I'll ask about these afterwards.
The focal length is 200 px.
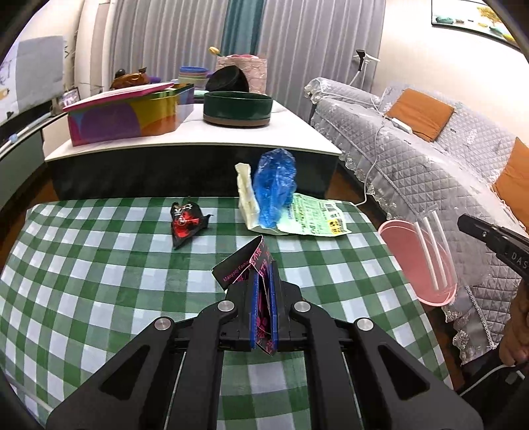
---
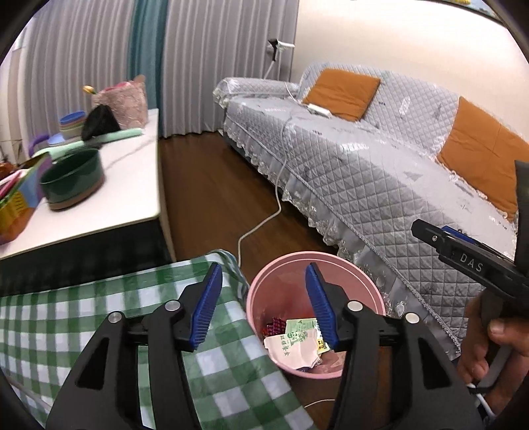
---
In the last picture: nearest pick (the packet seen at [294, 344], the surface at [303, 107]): packet seen at [294, 344]
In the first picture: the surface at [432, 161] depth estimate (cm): 55
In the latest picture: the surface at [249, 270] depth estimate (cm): 69
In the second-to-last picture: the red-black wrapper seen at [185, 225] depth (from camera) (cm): 26
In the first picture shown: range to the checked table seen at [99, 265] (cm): 20
